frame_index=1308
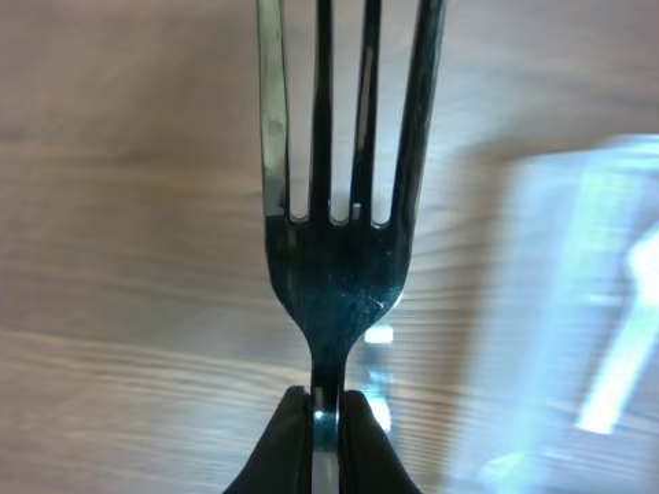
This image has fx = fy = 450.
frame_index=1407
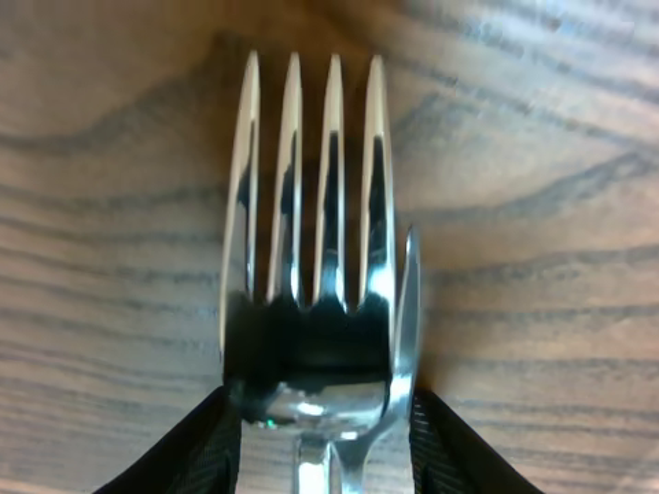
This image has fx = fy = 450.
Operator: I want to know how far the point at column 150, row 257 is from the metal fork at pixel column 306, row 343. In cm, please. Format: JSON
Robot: {"value_cm": 3.2}
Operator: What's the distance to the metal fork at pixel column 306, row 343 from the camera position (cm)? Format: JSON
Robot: {"value_cm": 7.3}
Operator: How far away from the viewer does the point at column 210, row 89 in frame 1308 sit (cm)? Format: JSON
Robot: {"value_cm": 25.7}
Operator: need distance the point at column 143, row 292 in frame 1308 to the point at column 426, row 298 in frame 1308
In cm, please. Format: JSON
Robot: {"value_cm": 18.2}
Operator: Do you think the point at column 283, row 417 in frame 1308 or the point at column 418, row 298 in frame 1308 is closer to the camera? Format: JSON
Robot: {"value": "point at column 283, row 417 in frame 1308"}
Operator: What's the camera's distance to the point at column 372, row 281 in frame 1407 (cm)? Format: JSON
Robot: {"value_cm": 7.0}
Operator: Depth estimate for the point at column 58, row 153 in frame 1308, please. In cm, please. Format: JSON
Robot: {"value_cm": 25.8}
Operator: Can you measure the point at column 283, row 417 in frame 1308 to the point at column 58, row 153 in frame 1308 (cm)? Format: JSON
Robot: {"value_cm": 25.0}
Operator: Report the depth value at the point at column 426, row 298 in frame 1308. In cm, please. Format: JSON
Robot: {"value_cm": 29.5}
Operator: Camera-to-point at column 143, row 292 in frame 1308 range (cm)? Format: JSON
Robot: {"value_cm": 28.0}
